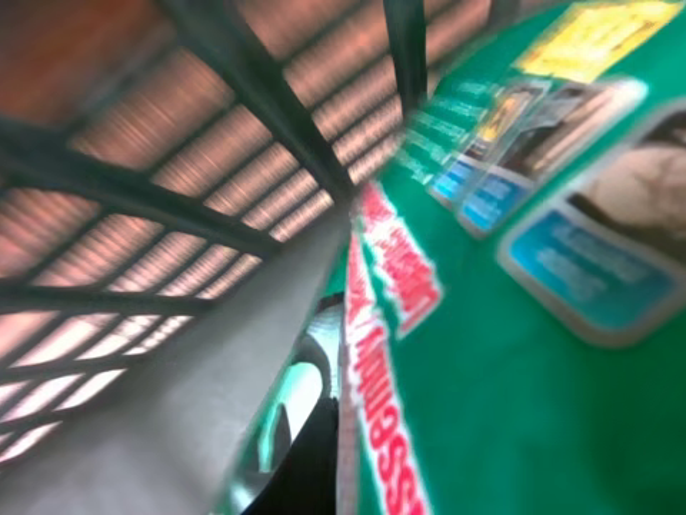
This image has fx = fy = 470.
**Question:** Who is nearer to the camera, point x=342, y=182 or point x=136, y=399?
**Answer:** Point x=342, y=182, I think.

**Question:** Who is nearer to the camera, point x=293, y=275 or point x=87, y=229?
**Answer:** Point x=87, y=229, I think.

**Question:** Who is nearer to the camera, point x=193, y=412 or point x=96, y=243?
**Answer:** Point x=96, y=243, I think.

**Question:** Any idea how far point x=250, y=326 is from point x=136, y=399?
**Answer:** I get 0.061 m.

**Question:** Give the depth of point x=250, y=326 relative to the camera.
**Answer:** About 0.195 m from the camera.

